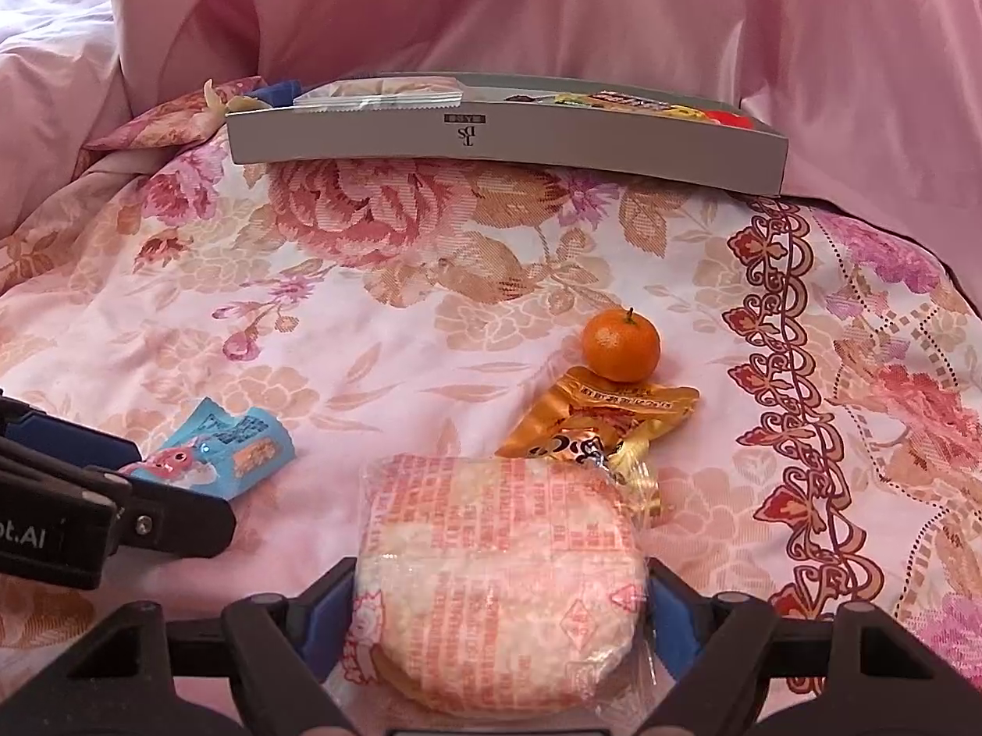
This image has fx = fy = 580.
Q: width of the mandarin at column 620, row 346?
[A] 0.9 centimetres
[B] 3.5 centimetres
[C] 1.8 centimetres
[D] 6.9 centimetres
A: B
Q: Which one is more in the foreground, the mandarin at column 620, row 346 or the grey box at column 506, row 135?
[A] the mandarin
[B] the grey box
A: A
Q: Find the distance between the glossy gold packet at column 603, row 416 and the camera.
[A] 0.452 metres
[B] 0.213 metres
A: B
